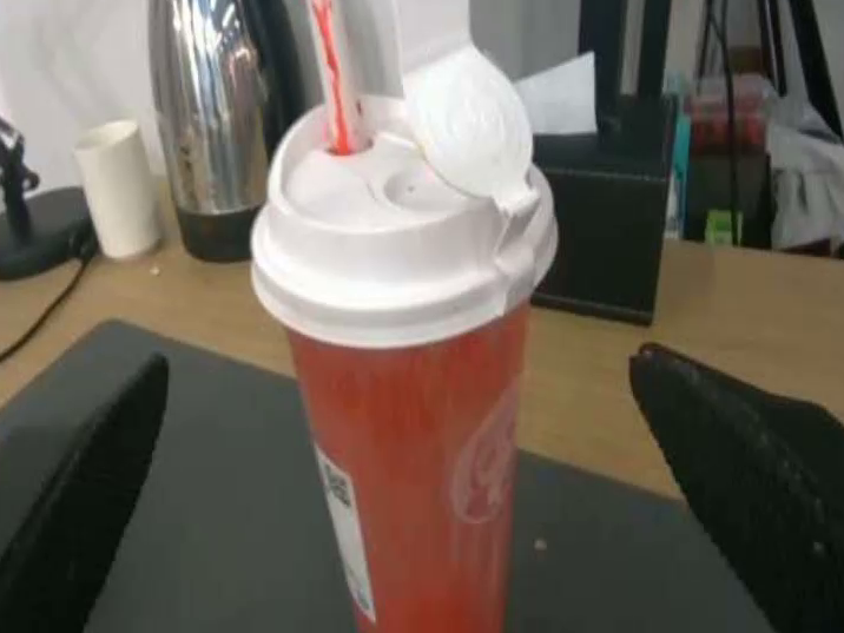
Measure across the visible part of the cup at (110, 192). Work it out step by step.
Actual size: about 6.9 cm
Edges: (86, 200), (154, 179)
Apparent size = sqrt((154 - 86)^2 + (200 - 179)^2) = 71 px
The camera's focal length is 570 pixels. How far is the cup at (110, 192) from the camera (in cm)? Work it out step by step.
Depth = focal length * actual size / apparent size = 570 * 6.9 / 71 = 55.4 cm
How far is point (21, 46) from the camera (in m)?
0.879
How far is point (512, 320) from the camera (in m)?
0.155
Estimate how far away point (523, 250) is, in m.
0.141
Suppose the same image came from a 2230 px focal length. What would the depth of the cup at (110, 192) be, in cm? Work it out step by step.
Depth = focal length * actual size / apparent size = 2230 * 6.9 / 71 = 216.7 cm
